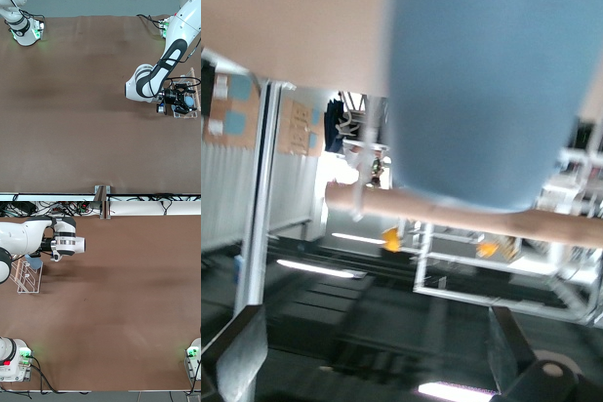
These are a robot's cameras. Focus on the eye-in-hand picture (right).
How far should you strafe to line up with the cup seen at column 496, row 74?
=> Approximately 0.038 meters to the right.
